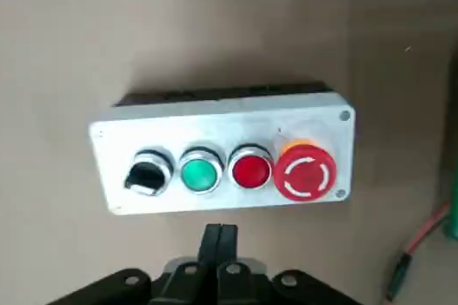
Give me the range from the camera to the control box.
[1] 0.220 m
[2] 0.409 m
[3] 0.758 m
[1]
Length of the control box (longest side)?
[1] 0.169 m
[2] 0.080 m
[1]
